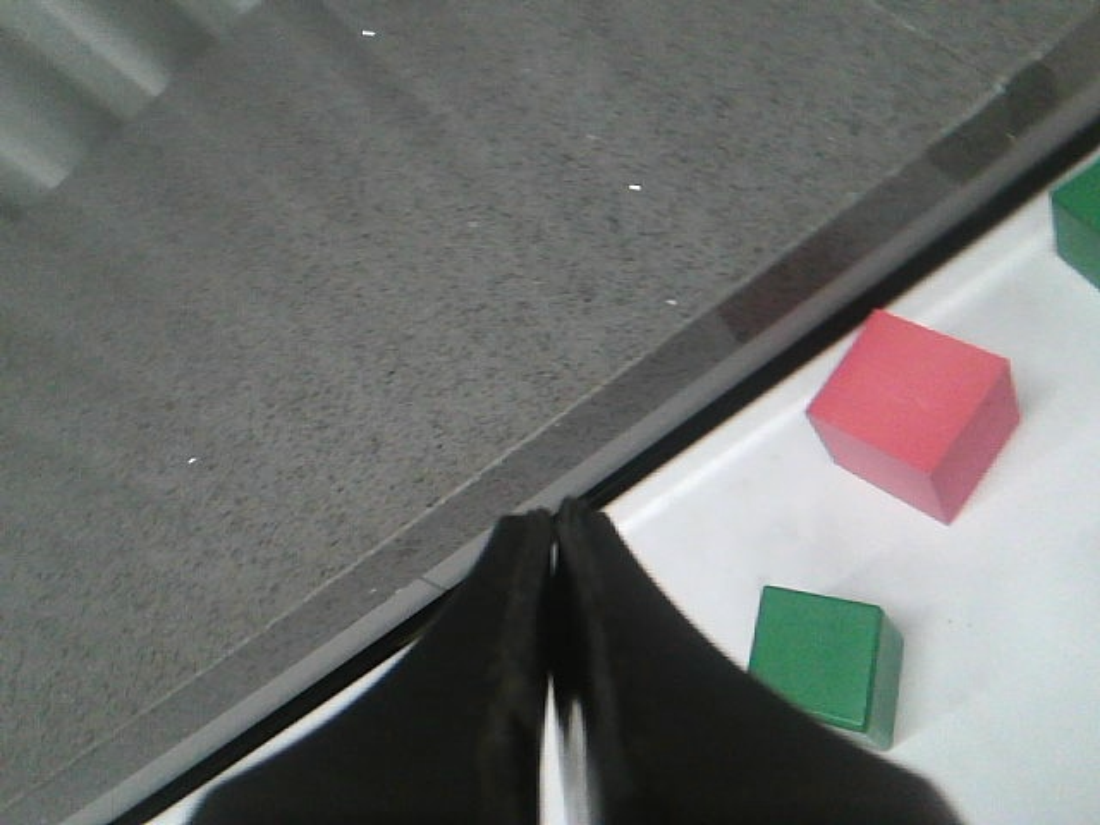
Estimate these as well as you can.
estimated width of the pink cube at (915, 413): 3.1 inches
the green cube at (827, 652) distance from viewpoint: 13.3 inches
